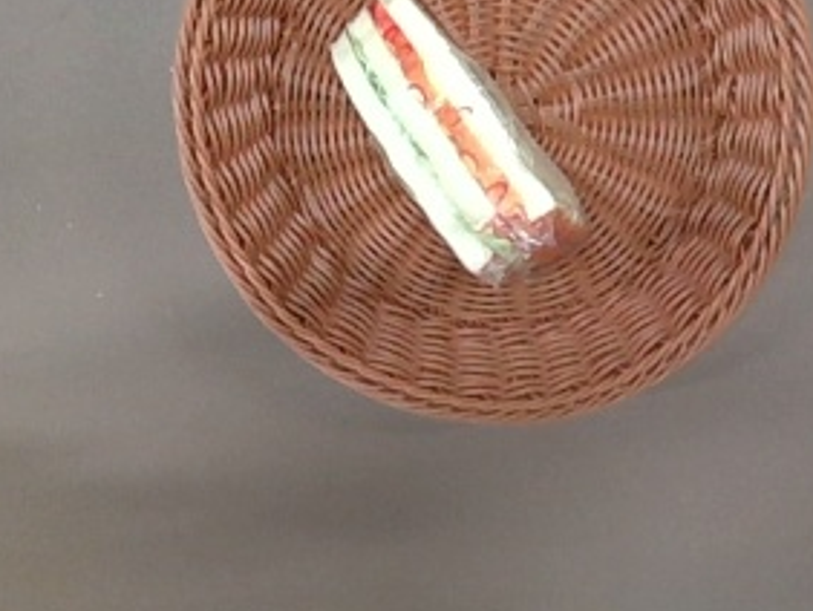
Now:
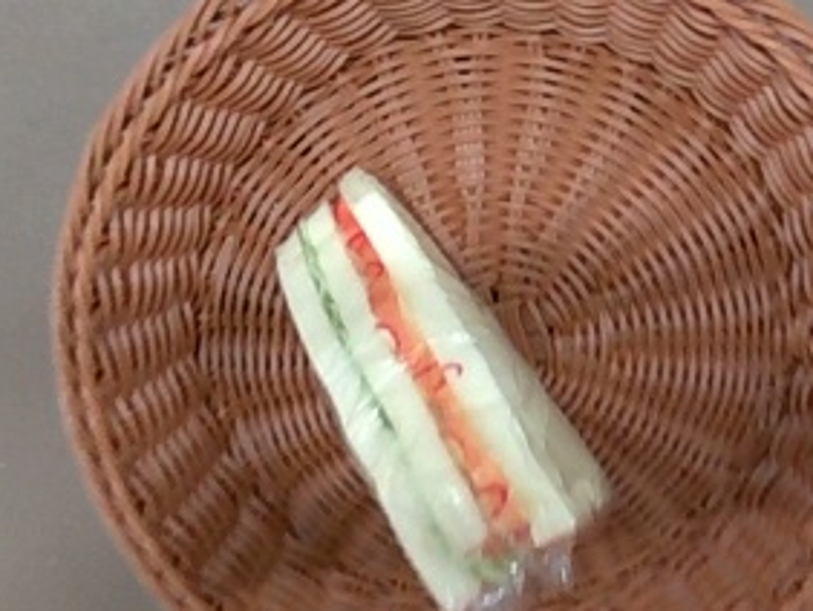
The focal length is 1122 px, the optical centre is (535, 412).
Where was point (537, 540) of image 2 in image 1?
[530, 216]
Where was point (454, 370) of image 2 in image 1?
[466, 110]
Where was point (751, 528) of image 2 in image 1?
[693, 249]
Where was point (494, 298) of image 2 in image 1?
[492, 75]
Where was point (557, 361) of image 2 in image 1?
[542, 125]
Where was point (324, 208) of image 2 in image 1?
[364, 12]
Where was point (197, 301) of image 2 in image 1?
[271, 93]
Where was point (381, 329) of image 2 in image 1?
[412, 89]
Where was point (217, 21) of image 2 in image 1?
out of view
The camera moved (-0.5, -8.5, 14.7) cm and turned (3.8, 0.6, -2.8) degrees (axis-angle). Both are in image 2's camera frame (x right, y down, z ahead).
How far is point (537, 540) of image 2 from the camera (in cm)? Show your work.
In image 1: (530, 216)
Lens distortion: small
Corrected for the turn = (530, 216) rotated by (-3.8, -0.6, 2.8) degrees = (526, 292)
Disparity in y = 292 - 540 = -248 px
Pixels from centre = 292 - 412 = -120 px
Depth = (focal length · move down - pixels from centre · move ahead) / disparity = (1122 · (-8.5) - (-120) · 14.7) / (-248) = (-9537 - (-1764)) / (-248) = -7773 / (-248) = 31.3 cm
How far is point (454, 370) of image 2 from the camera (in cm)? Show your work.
In image 1: (466, 110)
Lens distortion: small
Corrected for the turn = (466, 110) rotated by (-3.8, -0.6, 2.8) degrees = (468, 185)
Disparity in y = 185 - 370 = -185 px
Pixels from centre = 185 - 412 = -227 px
Depth = (focal length · move down - pixels from centre · move ahead) / disparity = (1122 · (-8.5) - (-227) · 14.7) / (-185) = (-9537 - (-3336.9)) / (-185) = -6200.1 / (-185) = 33.5 cm
